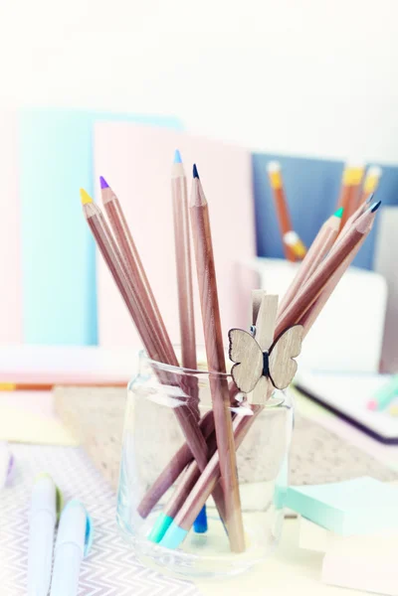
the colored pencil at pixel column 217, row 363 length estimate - 6.3 inches.
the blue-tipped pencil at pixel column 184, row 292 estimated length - 6.6 inches.
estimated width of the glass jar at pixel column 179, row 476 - 3.0 inches.
